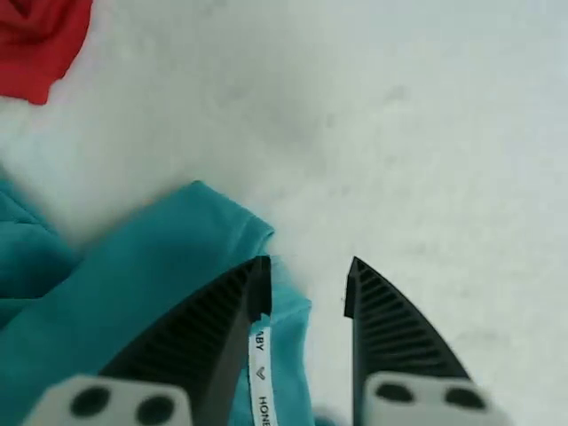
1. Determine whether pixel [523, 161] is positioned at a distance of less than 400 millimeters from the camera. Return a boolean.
True
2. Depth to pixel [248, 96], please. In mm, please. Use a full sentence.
Seen from the camera, pixel [248, 96] lies at a depth of 168 millimeters.
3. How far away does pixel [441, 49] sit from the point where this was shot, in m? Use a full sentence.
Pixel [441, 49] is at a depth of 0.162 meters.
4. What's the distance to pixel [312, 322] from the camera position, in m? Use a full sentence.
Relative to the camera, pixel [312, 322] sits at a depth of 0.176 meters.
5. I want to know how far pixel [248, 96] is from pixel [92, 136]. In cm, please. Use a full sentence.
The real-world distance between pixel [248, 96] and pixel [92, 136] is approximately 7.0 centimeters.
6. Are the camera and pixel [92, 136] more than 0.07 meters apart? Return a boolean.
True
